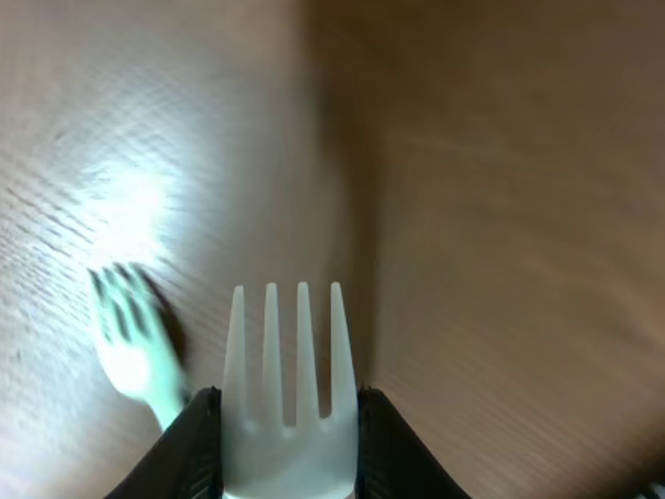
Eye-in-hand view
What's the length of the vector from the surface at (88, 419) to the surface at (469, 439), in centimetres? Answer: 15.9 cm
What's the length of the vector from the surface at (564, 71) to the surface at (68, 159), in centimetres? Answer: 14.7 cm
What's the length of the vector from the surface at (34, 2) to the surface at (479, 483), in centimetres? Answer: 25.0 cm
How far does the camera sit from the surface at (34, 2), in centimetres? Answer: 12.0 cm
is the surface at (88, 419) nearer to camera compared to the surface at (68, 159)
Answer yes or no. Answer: no
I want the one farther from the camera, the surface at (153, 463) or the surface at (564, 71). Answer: the surface at (564, 71)
